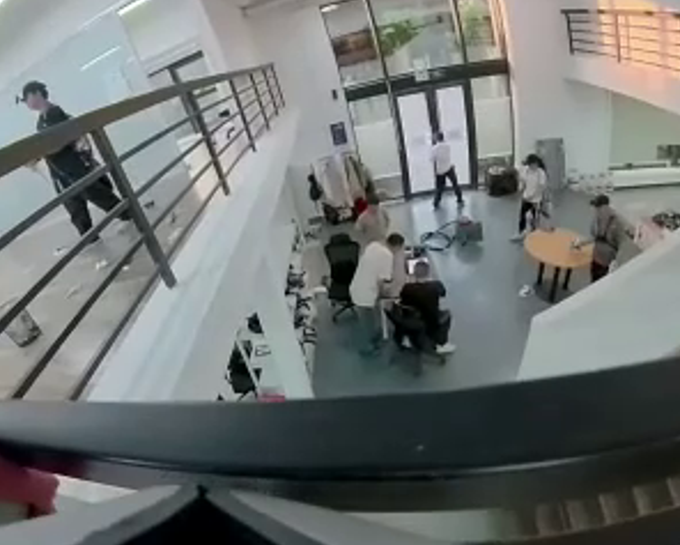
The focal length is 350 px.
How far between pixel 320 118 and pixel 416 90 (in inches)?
81.60

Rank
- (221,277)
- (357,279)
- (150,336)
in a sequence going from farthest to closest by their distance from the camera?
(357,279) > (221,277) > (150,336)

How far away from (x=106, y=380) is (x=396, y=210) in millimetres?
7555

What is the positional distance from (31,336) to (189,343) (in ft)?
4.507

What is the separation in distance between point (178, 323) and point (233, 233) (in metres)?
0.793

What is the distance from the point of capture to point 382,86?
7124mm

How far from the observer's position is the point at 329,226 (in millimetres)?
7958

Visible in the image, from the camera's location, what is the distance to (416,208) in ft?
26.302

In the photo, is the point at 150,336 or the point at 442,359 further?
the point at 442,359

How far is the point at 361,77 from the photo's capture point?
275.12 inches

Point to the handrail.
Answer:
(492,410)

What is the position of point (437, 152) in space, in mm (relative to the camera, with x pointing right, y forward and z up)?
(2193, 7935, 2578)

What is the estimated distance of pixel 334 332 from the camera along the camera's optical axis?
5.070 meters

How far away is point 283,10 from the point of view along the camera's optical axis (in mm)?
5938

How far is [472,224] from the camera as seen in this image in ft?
21.034

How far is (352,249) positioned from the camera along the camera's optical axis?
16.488 ft

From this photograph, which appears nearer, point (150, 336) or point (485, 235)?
point (150, 336)

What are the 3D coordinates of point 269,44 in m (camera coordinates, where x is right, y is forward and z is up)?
(-1.048, 6.239, 4.436)
